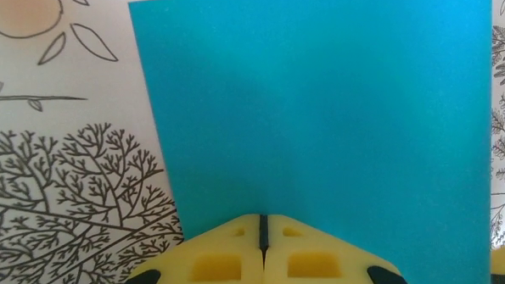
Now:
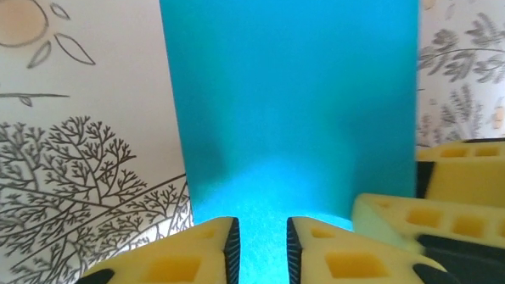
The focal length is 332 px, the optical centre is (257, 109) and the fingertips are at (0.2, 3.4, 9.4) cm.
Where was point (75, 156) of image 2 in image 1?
[93, 170]
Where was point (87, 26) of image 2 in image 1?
[110, 15]
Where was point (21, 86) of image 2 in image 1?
[30, 86]
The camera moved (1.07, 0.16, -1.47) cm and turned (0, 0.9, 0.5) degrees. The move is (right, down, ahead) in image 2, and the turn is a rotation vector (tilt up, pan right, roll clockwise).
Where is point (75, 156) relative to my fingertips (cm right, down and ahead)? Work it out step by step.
In image 1: (93, 170)
Lens distortion: small
With the camera's turn undone = (93, 170) rotated by (0, -0.9, -0.5) degrees = (87, 172)
Shift in y = 172 - 156 = 16 px
Pixels from centre = 172 - 109 = 63 px
Depth = (focal length * move down - pixels from centre * move ahead) / shift = (332 * 0.16 - 63 * (-1.47)) / 16 = (53.12 - (-92.61)) / 16 = 145.73 / 16 = 9.1 cm
Right of the camera = (x - centre x) * depth / focal length = (75 - 257) * 9.1 / 332 = -5.0 cm
Down from the camera = (y - centre y) * depth / focal length = (156 - 109) * 9.1 / 332 = 1.3 cm
Offset = (right, down, depth) - fingertips = (-5.0, 1.3, 9.1) - (0.2, 3.4, 9.4) = (-5.2, -2.1, -0.3) cm
Between the fingers? no
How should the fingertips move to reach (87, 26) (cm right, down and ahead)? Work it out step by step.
In image 1: (110, 15)
Lens distortion: small
With the camera's turn undone = (110, 15) rotated by (0, -0.9, -0.5) degrees = (103, 16)
Shift in x = 103 - 87 = 16 px
Pixels from centre = 103 - 257 = -154 px
Depth = (focal length * move right - pixels from centre * move ahead) / shift = (332 * 1.07 - (-154) * (-1.47)) / 16 = (355.24 - 226.38) / 16 = 128.86 / 16 = 8.1 cm
Right of the camera = (x - centre x) * depth / focal length = (87 - 257) * 8.1 / 332 = -4.1 cm
Down from the camera = (y - centre y) * depth / focal length = (26 - 109) * 8.1 / 332 = -2.0 cm
Offset = (right, down, depth) - fingertips = (-4.1, -2.0, 8.1) - (0.2, 3.4, 9.4) = (-4.3, -5.4, -1.3) cm
Between the fingers? no
